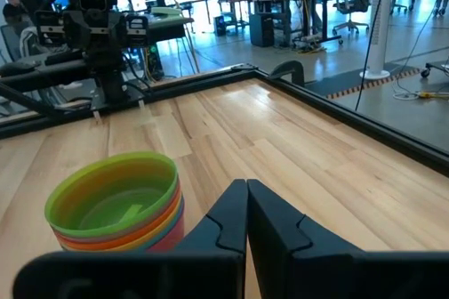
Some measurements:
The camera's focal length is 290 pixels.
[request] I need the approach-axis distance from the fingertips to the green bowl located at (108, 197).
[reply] 17.4 cm
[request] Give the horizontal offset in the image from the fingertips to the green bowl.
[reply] left by 13.4 cm
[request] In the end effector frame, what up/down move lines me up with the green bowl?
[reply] down by 11.2 cm
